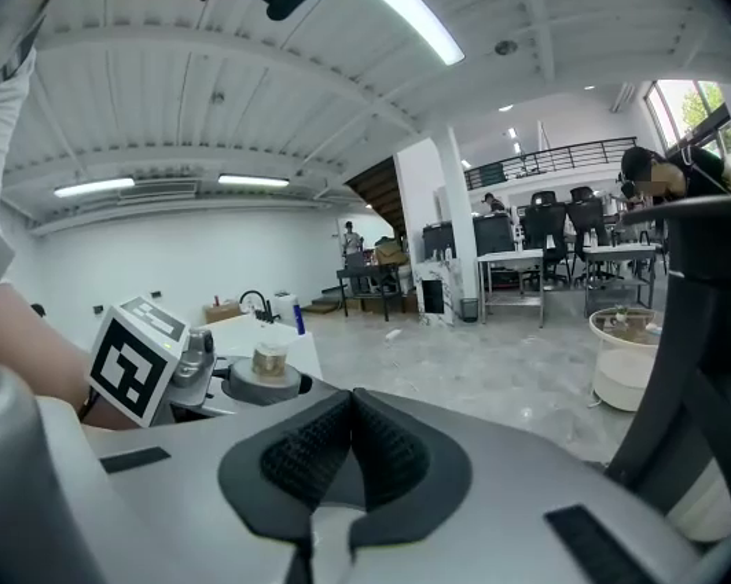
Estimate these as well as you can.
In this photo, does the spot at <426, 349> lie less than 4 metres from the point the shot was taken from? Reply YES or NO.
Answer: YES
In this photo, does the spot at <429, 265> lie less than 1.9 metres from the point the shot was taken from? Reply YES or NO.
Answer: NO
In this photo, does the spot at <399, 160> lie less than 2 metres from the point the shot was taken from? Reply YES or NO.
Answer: NO
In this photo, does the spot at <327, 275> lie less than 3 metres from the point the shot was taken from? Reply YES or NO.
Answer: NO
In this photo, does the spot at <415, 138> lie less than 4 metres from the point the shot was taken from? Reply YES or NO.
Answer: YES
